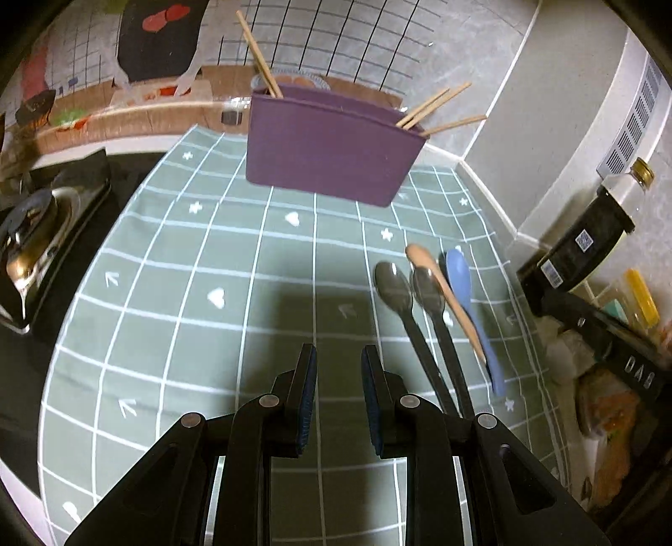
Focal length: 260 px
In this image, the depth of the surface at <473, 360> is roughly 8.0 inches.
Looking at the surface at <473, 367> and the surface at <141, 149>, what sits nearer the lens is the surface at <473, 367>.
Looking through the camera, the surface at <310, 357> is about 4.3 inches away.
From where the picture was taken, the surface at <243, 270> is about 7.7 inches away.
The distance between the camera and the surface at <346, 281> comes out to 8.6 inches.
